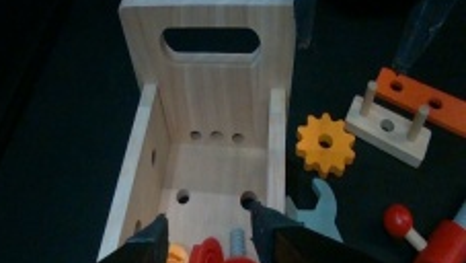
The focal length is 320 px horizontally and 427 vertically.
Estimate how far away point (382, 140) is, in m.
0.301
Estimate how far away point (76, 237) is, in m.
0.304
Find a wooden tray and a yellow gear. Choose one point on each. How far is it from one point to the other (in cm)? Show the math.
Wooden tray: pixel (208, 134), depth ≈ 30.4 cm
Yellow gear: pixel (325, 146), depth ≈ 31.7 cm
Gap in the image plane ≈ 11.6 cm
Depth gap = 31.7 − 30.4 = 1.3 cm
Total distance = √(gap in the image plane² + depth gap²) = √(11.6² + 1.3²) = 11.7 cm
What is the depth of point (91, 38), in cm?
44.4
